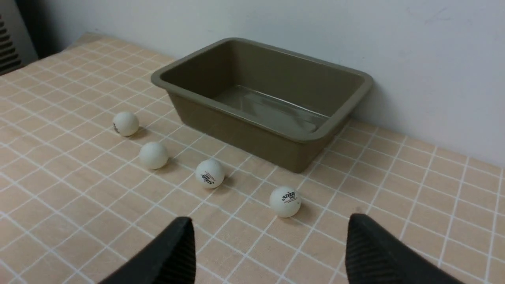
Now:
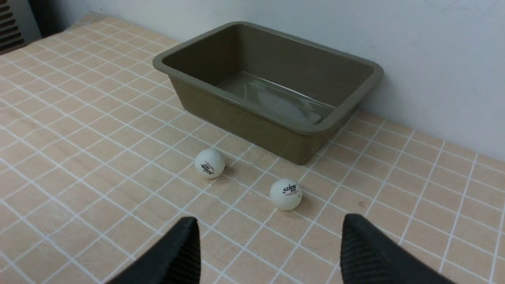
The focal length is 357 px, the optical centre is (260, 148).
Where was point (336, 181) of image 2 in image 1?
[333, 188]
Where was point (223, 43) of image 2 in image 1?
[219, 59]
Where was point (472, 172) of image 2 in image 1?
[464, 176]
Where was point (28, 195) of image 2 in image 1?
[32, 210]
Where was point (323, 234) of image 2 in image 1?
[323, 239]
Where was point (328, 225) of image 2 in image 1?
[327, 231]
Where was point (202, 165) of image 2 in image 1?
[202, 176]
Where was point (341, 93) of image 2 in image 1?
[334, 103]
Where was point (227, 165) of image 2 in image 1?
[226, 175]
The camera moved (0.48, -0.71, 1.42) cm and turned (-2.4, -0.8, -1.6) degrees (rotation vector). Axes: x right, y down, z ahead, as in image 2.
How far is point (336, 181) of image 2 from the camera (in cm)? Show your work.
Same point in image 1: (333, 188)
Lens distortion: small
Without the rotation = (333, 188) rotated by (2.4, 0.8, 1.6) degrees = (337, 175)
Disparity in y = 175 − 181 = -6 px, too small to triangulate
Estimated depth ≈ 48.8 cm
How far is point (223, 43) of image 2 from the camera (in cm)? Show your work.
Same point in image 1: (219, 59)
Lens distortion: small
Without the rotation = (219, 59) rotated by (2.4, 0.8, 1.6) degrees = (226, 42)
Disparity in x = 226 − 223 = 3 px, too small to triangulate
Estimated depth ≈ 65.8 cm
